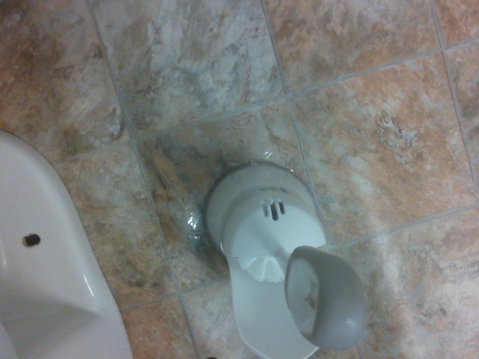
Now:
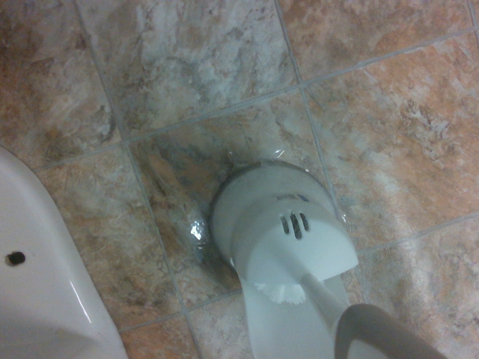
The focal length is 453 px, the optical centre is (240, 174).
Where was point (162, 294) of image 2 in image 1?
[159, 277]
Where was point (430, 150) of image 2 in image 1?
[401, 156]
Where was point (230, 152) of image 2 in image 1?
[225, 153]
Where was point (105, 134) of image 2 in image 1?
[115, 134]
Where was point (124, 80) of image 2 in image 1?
[134, 86]
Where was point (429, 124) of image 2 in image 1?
[400, 133]
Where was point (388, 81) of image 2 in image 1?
[364, 94]
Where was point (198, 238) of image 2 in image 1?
[194, 228]
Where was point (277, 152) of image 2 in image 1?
[266, 153]
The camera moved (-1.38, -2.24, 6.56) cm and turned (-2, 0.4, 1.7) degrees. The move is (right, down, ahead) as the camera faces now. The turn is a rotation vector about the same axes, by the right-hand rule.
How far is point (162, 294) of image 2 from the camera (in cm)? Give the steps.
In image 1: (159, 277)
Lens distortion: small
Without the rotation = (159, 277) rotated by (2, -0.4, -1.7) degrees = (159, 263)
Disparity in y = 263 - 294 = -31 px
Pixels from centre = 263 - 174 = 89 px
Depth = (focal length · move down - pixels from centre · move ahead) / disparity = (453 · (-2.24) - 89 · 6.56) / (-31) = (-1014.72 - 583.84) / (-31) = -1598.56 / (-31) = 51.6 cm
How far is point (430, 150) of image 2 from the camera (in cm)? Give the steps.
In image 1: (401, 156)
Lens distortion: small
Without the rotation = (401, 156) rotated by (2, -0.4, -1.7) degrees = (397, 135)
Disparity in x = 397 - 430 = -33 px
Pixels from centre = 397 - 240 = 157 px
Depth = (focal length · move right - pixels from centre · move ahead) / disparity = (453 · (-1.38) - 157 · 6.56) / (-33) = (-625.14 - 1029.92) / (-33) = -1655.06 / (-33) = 50.2 cm
